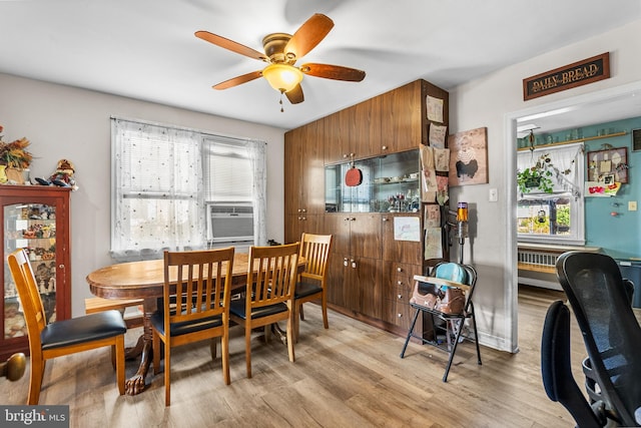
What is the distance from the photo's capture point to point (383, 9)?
1832mm

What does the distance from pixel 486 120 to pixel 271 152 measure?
2871 mm

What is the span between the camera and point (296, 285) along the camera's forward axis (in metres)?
3.03

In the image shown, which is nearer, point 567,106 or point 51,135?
point 567,106

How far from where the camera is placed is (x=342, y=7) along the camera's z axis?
182cm

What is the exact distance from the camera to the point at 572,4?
1.80m

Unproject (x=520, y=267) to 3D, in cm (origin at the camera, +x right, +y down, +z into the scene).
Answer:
(312, 83, 459)

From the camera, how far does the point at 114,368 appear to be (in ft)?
7.45

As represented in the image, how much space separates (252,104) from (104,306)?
8.39ft

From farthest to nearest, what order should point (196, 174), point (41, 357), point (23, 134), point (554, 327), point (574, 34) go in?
point (196, 174) → point (23, 134) → point (574, 34) → point (41, 357) → point (554, 327)

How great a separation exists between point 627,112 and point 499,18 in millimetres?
3090

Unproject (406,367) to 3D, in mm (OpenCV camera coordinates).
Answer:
(674, 1205, 2309)

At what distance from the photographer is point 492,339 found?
2658mm

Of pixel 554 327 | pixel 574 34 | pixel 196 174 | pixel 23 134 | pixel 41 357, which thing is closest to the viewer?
pixel 554 327

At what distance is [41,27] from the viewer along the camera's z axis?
202 centimetres

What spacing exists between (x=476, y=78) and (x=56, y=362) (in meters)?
4.40

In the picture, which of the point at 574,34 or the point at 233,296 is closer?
the point at 574,34

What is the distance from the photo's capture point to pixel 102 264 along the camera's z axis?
3125mm

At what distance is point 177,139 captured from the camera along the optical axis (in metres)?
3.55

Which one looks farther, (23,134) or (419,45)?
(23,134)

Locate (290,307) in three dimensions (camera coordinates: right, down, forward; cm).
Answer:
(-25, 77, 244)

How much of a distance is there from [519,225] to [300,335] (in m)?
4.26

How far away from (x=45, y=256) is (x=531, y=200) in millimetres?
6299
